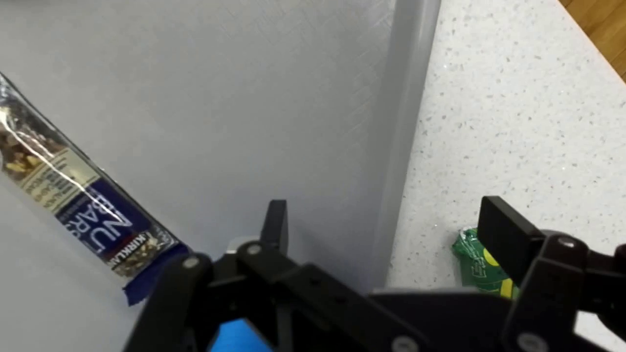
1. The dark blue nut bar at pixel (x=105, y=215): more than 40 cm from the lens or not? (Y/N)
N.
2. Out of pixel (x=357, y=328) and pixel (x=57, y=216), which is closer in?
pixel (x=357, y=328)
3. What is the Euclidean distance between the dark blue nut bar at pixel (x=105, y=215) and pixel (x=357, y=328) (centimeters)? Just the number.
18.5
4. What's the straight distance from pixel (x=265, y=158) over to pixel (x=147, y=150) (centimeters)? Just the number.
7.0
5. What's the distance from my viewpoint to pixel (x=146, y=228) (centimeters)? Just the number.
21.5
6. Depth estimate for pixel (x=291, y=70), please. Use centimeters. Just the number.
20.9
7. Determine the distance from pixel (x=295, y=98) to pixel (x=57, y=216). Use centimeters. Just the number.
15.2
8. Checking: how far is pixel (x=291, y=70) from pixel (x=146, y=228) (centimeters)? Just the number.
12.8
